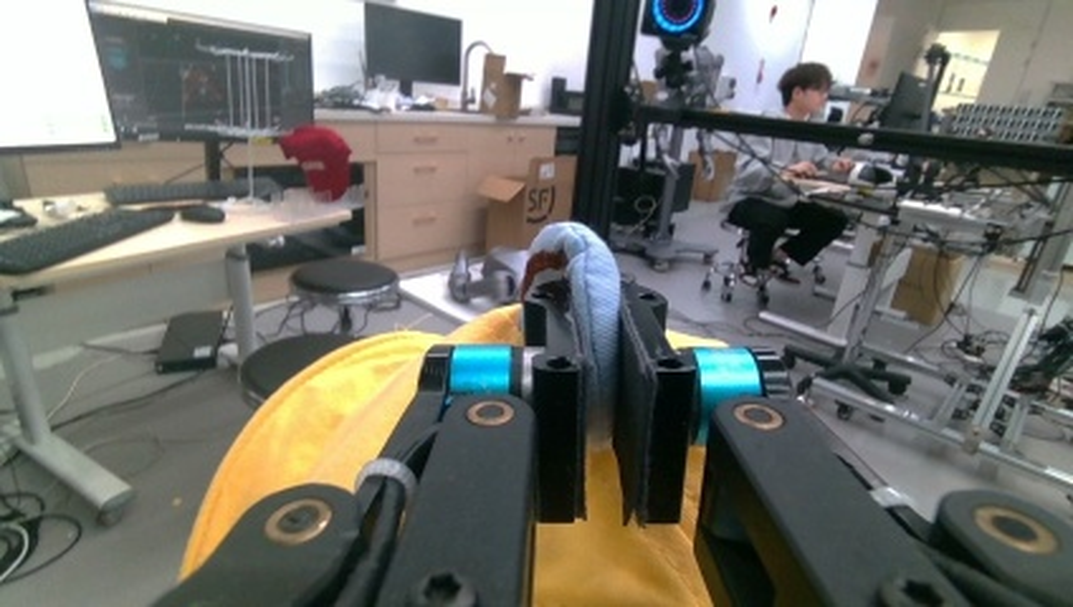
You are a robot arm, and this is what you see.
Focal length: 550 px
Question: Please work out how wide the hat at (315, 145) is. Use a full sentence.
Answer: The width of the hat at (315, 145) is 200 millimeters.

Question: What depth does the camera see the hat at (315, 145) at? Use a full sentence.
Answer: The range from the camera to the hat at (315, 145) is 1466 millimeters.

